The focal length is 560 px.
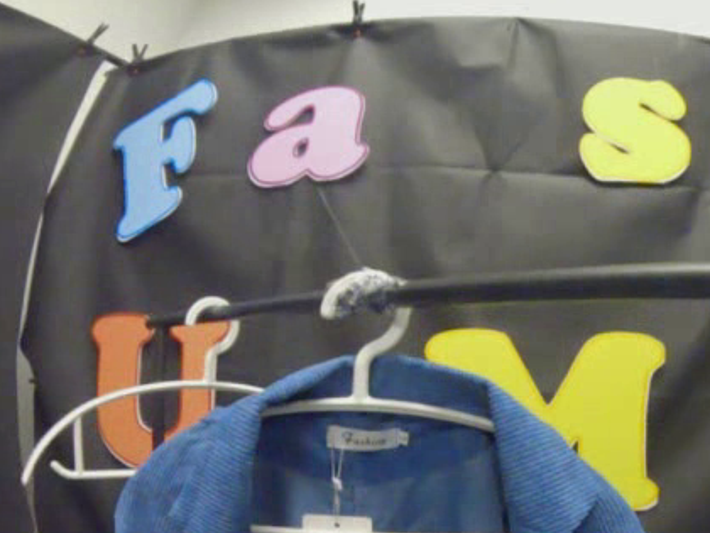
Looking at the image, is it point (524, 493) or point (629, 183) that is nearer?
point (524, 493)

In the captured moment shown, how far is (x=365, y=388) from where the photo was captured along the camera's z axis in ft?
1.13

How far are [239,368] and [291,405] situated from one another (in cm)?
53.4

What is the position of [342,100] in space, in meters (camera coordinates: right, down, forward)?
(-0.045, -0.339, 0.955)

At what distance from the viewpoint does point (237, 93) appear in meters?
1.01

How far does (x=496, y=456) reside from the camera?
31.7cm

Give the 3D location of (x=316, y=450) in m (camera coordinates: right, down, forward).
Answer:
(-0.030, 0.135, 0.346)

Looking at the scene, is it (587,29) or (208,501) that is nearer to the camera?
(208,501)

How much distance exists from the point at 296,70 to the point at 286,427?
2.800ft

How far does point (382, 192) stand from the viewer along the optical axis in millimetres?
889

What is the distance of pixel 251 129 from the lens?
38.24 inches

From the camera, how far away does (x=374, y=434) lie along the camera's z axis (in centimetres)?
34.2

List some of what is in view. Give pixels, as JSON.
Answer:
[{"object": "empty white hanger", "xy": [125, 425]}]

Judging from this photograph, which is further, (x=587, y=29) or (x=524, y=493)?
(x=587, y=29)

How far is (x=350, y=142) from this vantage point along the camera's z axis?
92.8 cm

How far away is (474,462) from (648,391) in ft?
1.62

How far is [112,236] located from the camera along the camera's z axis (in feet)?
3.19

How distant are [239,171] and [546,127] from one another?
1.729 ft
